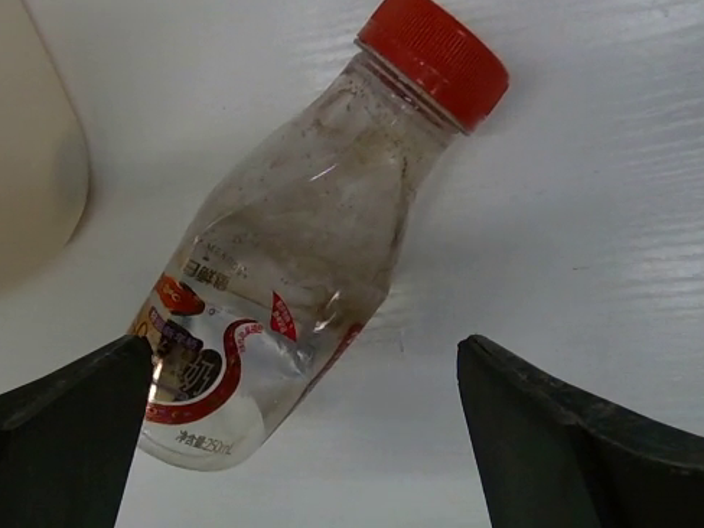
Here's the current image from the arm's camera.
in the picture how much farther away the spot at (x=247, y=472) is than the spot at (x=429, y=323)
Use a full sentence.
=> The difference in camera distance, the spot at (x=247, y=472) minus the spot at (x=429, y=323), is 37 mm.
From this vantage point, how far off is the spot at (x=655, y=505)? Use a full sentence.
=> Seen from the camera, the spot at (x=655, y=505) lies at a depth of 61 mm.
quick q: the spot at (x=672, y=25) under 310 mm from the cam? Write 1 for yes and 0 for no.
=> 1
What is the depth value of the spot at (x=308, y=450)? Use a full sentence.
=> From where the picture was taken, the spot at (x=308, y=450) is about 221 mm away.
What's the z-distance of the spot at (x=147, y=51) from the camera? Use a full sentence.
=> The depth of the spot at (x=147, y=51) is 190 mm.
